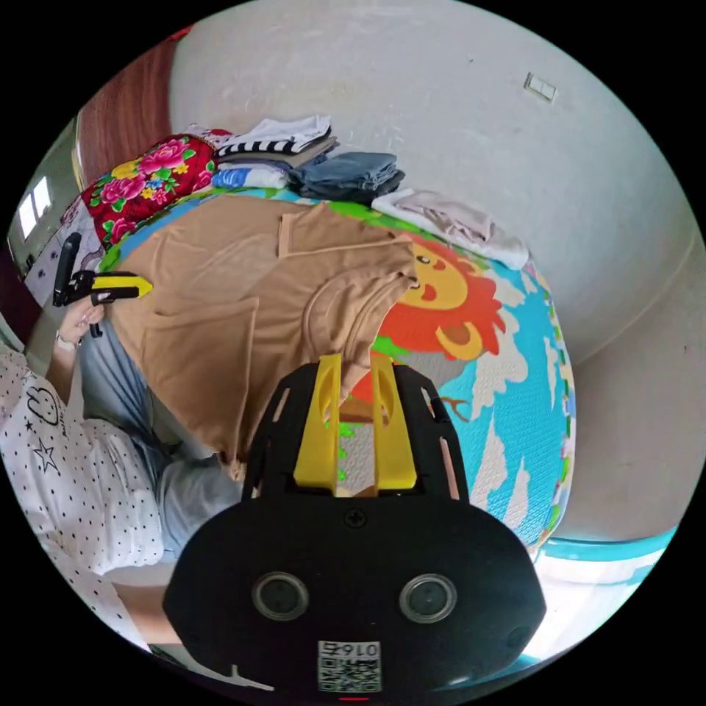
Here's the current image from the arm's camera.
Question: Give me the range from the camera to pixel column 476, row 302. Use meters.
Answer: 0.369 m

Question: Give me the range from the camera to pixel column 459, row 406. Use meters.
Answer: 0.253 m

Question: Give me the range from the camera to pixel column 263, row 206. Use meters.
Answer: 0.516 m

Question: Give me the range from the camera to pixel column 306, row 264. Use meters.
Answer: 0.365 m

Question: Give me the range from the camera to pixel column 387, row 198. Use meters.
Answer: 0.557 m

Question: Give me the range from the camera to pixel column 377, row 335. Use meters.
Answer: 0.296 m

